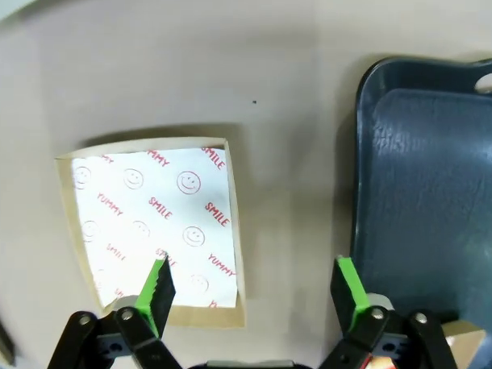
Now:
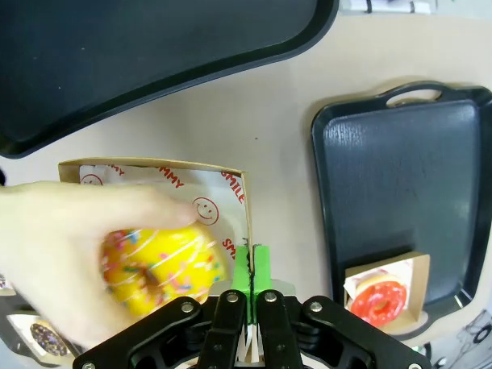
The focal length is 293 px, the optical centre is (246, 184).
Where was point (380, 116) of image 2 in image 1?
[464, 104]
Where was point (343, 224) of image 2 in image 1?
[377, 270]
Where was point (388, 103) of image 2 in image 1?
[475, 87]
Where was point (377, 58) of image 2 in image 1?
[462, 16]
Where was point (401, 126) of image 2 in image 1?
[488, 127]
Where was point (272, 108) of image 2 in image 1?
[291, 54]
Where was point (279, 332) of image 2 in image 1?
on the gripper
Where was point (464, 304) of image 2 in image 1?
out of view
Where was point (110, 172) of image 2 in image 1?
moved
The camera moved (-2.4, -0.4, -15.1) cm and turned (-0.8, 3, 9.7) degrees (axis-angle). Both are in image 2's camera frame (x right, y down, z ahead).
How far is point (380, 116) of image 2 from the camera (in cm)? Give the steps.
In image 1: (464, 104)
Lens distortion: too large to triangulate
Estimated depth ≈ 32.7 cm
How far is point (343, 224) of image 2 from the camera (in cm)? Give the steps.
In image 1: (377, 270)
Lens distortion: too large to triangulate
Estimated depth ≈ 37.0 cm
